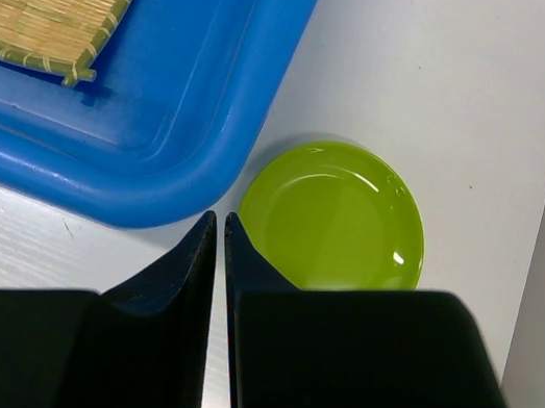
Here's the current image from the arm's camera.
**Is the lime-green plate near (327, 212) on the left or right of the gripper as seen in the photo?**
Right, that's it.

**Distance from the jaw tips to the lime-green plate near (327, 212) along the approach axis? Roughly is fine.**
Close to 0.10 m.

